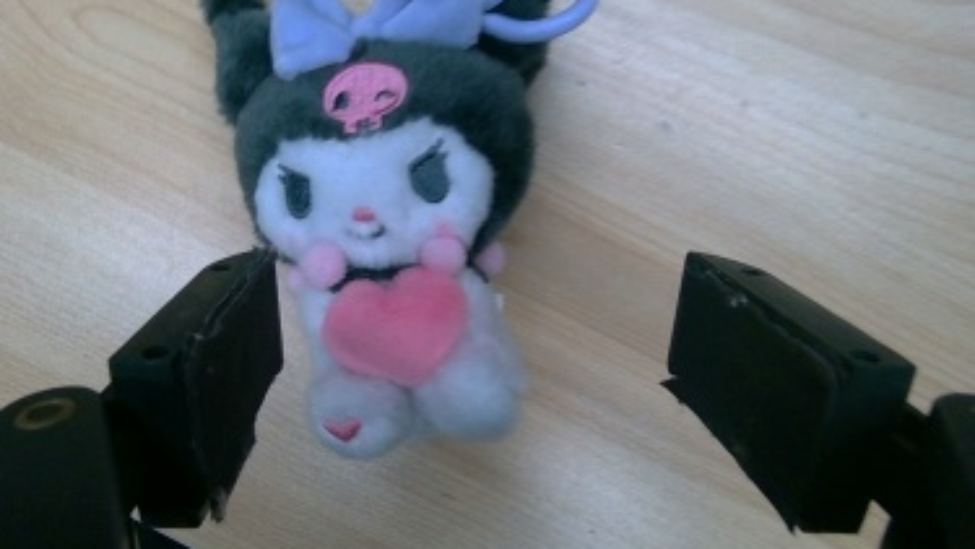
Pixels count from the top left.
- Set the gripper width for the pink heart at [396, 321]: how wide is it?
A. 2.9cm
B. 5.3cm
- A
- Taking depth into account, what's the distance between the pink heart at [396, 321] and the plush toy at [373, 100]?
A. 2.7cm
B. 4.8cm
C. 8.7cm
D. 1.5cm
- B
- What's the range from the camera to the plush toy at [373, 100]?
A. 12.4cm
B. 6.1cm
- A
